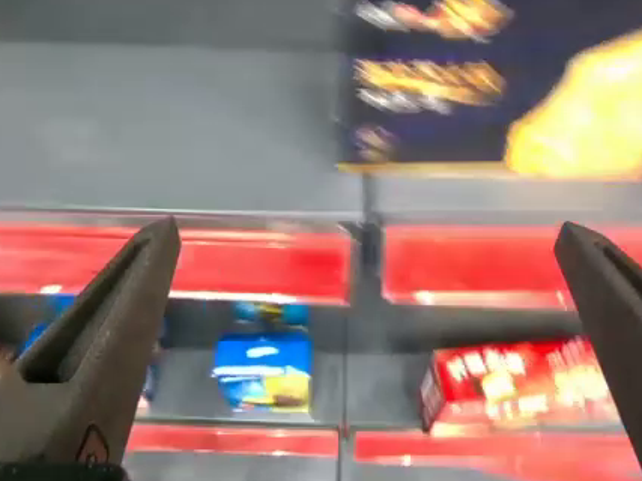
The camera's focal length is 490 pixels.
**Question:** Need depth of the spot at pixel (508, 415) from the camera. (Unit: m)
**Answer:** 0.52 m.

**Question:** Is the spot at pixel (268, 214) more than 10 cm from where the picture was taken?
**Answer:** Yes.

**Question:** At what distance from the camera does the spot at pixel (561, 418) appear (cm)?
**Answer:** 55 cm.

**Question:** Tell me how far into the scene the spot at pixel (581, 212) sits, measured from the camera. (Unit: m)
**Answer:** 0.24 m.

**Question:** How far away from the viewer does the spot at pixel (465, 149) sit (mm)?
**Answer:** 247 mm.

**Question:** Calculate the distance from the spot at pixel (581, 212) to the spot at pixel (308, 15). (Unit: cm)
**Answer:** 23 cm.

